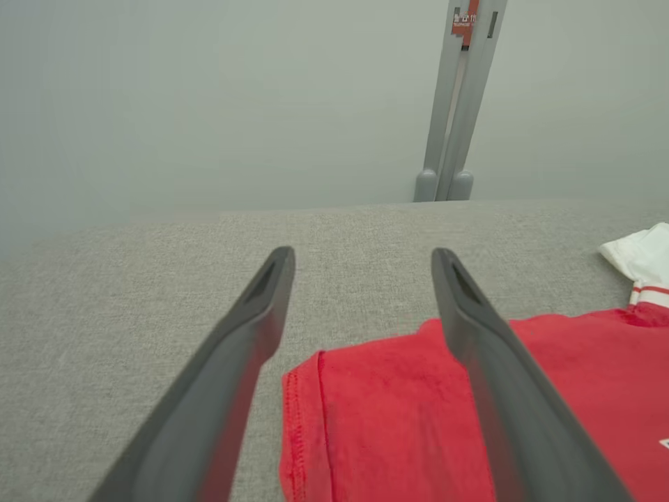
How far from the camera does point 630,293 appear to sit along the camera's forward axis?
0.240 m

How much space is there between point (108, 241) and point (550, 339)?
36.0 centimetres

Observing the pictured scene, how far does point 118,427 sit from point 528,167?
2.301 feet

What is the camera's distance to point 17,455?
0.595ft

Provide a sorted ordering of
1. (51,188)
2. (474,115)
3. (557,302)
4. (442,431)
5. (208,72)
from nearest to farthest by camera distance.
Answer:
(442,431), (557,302), (208,72), (474,115), (51,188)

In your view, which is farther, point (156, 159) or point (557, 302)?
point (156, 159)

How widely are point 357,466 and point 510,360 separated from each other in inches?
4.82

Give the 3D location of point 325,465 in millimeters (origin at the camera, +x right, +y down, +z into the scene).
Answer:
(-4, 99, 159)

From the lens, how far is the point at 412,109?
0.555m

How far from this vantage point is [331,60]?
50.1 centimetres

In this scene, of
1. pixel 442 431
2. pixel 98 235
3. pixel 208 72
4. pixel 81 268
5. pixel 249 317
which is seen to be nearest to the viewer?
pixel 249 317

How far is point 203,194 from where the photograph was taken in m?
0.651

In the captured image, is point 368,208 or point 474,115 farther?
point 474,115

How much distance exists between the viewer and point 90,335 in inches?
9.24

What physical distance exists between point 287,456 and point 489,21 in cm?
57.6

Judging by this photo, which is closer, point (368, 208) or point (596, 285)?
point (596, 285)

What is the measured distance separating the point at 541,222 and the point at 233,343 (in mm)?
327

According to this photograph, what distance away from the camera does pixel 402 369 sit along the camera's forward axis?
0.188 m

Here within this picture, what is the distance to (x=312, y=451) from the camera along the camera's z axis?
6.43 inches

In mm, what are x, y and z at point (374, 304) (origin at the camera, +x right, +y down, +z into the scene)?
(28, 37, 241)

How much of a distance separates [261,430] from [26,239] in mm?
782

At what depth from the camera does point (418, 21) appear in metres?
0.468

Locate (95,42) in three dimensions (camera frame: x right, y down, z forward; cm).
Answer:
(-33.5, -29.2, 47.1)
